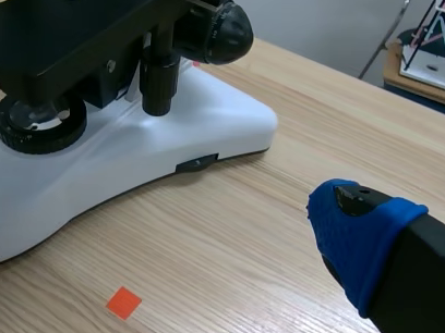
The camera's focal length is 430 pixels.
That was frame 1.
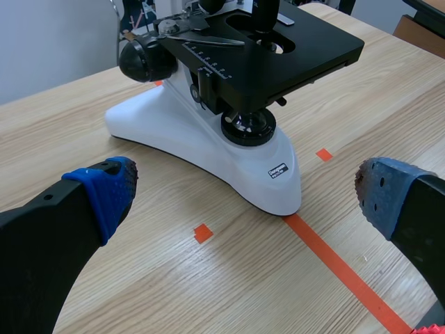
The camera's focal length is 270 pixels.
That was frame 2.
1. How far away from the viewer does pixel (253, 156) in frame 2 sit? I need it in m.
about 0.310 m
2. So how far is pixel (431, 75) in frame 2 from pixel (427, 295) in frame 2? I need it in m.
about 0.458 m
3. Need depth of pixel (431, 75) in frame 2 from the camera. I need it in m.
about 0.542 m
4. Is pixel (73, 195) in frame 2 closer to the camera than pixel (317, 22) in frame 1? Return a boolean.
true
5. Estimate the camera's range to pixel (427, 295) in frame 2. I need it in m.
about 0.287 m
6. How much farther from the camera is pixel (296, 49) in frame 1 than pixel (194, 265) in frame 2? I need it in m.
1.154 m
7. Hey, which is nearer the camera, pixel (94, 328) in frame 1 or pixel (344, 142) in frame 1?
pixel (94, 328) in frame 1
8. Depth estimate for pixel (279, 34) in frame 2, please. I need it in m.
about 0.255 m
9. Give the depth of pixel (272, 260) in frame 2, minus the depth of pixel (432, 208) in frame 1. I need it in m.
-0.114 m
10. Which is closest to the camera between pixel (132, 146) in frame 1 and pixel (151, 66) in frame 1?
pixel (151, 66) in frame 1
